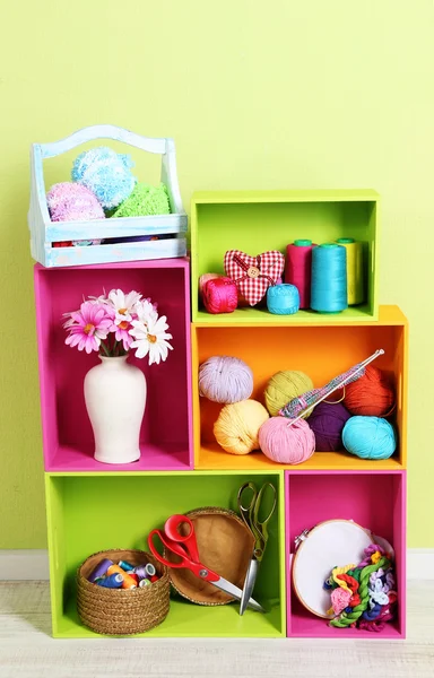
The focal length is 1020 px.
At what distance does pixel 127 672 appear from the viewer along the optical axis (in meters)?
2.50

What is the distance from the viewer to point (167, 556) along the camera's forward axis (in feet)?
9.33

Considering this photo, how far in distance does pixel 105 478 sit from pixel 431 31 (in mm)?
1479

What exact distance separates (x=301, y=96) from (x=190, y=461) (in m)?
1.00

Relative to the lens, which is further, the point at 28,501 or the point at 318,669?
the point at 28,501

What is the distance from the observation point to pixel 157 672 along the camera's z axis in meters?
2.50

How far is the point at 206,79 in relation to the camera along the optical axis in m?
2.69

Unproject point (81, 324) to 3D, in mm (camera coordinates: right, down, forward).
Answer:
(-333, -35, 2520)

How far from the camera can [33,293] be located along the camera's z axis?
283cm

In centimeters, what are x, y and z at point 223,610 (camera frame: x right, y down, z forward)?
(2, 73, 277)

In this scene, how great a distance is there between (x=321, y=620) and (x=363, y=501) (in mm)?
346

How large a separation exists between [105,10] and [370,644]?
5.82ft

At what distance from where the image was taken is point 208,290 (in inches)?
99.7

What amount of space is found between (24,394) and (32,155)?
764 millimetres

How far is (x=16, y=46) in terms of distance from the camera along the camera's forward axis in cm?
269

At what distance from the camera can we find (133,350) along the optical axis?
2775 mm

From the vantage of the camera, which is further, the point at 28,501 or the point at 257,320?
the point at 28,501

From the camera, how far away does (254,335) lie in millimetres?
2768

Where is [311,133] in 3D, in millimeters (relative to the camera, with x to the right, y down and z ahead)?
(249, -542, 2703)

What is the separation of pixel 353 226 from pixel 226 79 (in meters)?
0.51
